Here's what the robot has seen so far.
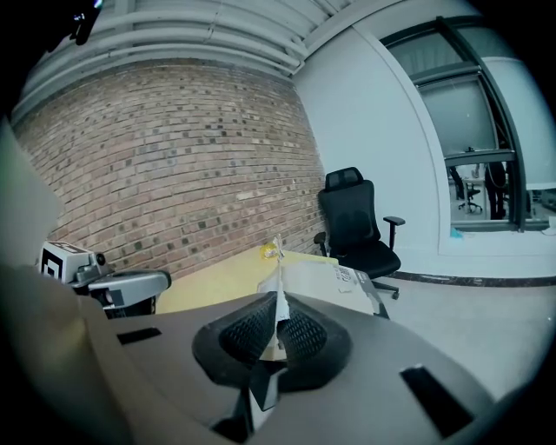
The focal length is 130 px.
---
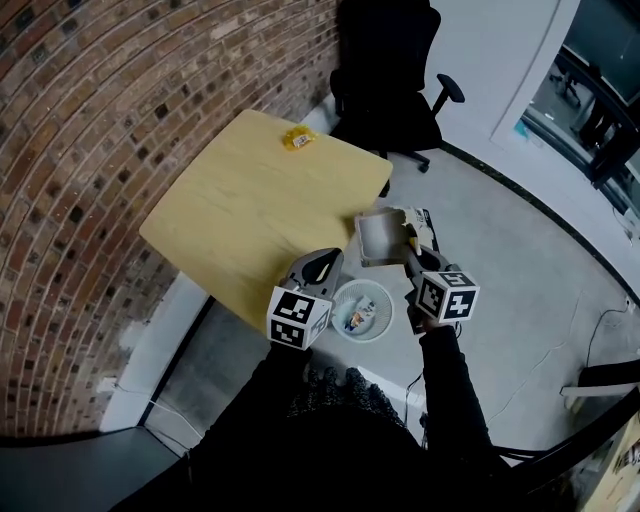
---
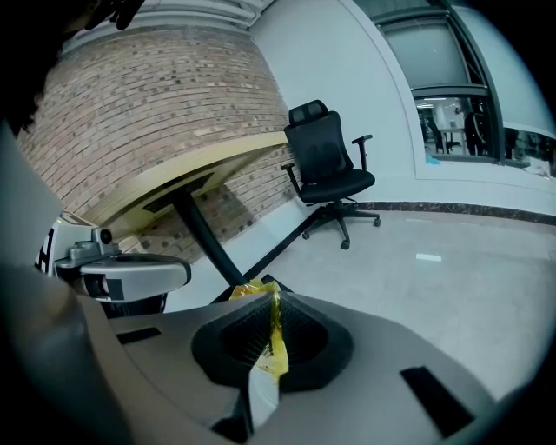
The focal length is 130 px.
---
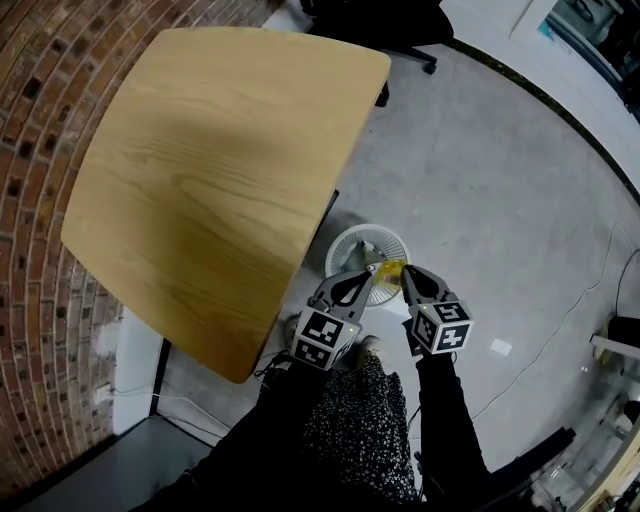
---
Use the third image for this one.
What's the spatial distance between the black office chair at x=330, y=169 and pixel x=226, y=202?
93.2 cm.
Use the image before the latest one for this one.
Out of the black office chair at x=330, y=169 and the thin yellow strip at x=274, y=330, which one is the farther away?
The black office chair.
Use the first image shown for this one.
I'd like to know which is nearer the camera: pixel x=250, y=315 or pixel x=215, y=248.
Pixel x=250, y=315.
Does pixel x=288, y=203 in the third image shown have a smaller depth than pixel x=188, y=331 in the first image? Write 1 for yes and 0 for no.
0
